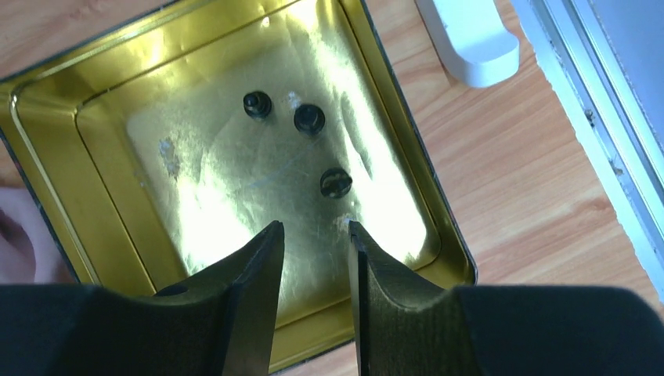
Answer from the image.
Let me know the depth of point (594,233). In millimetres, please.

200mm

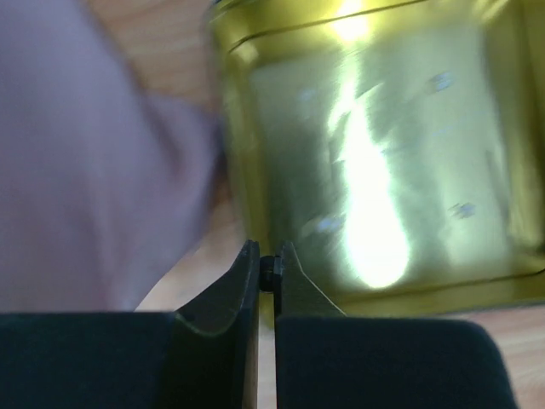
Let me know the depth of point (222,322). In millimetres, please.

70mm

